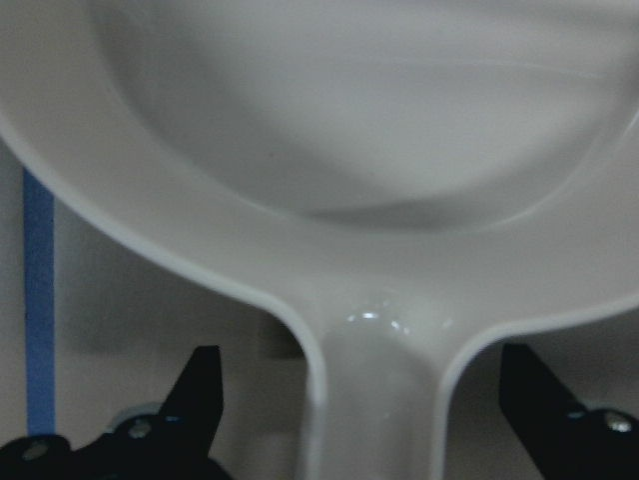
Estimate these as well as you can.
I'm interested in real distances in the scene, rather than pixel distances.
1. How much distance lies between pixel (424, 114) and pixel (204, 269), point to point?
9.3 cm
2. What's the range from the camera to pixel (424, 114)?
15.5 cm
3. Which object has the greater depth, pixel (283, 26) or pixel (204, 269)?
pixel (283, 26)
4. in the picture how much farther away pixel (600, 110) is than pixel (16, 95)
5.8 cm
5. What's the range from the camera to pixel (8, 140)?
9.3 cm
6. Length of the straight line joining pixel (16, 95) and pixel (283, 26)?
7.9 cm
7. Camera-to-pixel (196, 293) range?
16.1 cm
